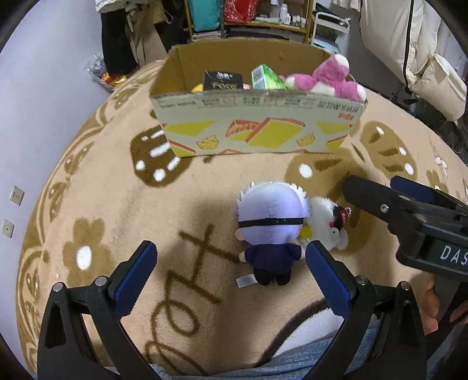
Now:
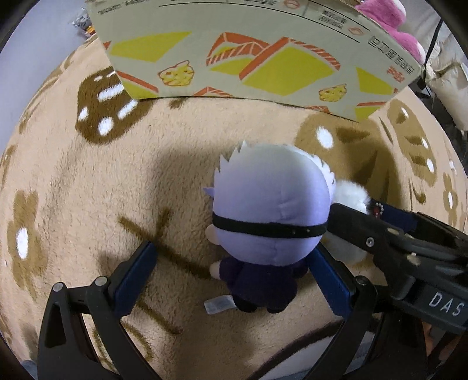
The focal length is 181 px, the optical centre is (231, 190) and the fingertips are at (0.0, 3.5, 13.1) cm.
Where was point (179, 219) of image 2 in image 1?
[219, 229]
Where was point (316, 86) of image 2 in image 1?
[293, 138]
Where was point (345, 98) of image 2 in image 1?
[315, 141]
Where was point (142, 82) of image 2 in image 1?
[186, 147]
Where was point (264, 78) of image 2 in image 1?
[260, 140]
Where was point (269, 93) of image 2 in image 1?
[266, 147]
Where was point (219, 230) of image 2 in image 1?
[241, 229]
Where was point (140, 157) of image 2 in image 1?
[189, 194]
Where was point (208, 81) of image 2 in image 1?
[227, 145]
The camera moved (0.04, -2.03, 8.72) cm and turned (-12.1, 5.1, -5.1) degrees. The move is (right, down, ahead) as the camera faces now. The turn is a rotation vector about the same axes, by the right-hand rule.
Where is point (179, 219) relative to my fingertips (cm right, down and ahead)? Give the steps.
Match in image 1: (219, 229)
Lens distortion: small
Corrected for the turn = (219, 229) rotated by (12.1, -5.1, 5.1) degrees = (201, 188)
Disparity in y = 188 − 219 = -31 px
Pixels from centre = 188 − 190 = -2 px
Depth = (focal length × move down − pixels from centre × move ahead) ÷ disparity = (181 × (-2.03) − (-2) × 8.72) ÷ (-31) = (-367.43 − (-17.44)) ÷ (-31) = -349.99 ÷ (-31) = 11.3 cm
Right of the camera ≈ -3.4 cm
Down from the camera ≈ 1.9 cm
Offset = (right, down, depth) − fingertips = (-3.4, 1.9, 11.3) − (0.0, 3.5, 13.1) = (-3.4, -1.6, -1.8) cm
Between the fingers? no
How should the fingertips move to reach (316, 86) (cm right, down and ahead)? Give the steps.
Match in image 1: (293, 138)
Lens distortion: too large to triangulate
Depth by eye ≈ 11.5 cm
Right of the camera ≈ 6.7 cm
Down from the camera ≈ -8.3 cm
Offset = (right, down, depth) − fingertips = (6.7, -8.3, 11.5) − (0.0, 3.5, 13.1) = (6.7, -11.8, -1.6) cm
Between the fingers? no
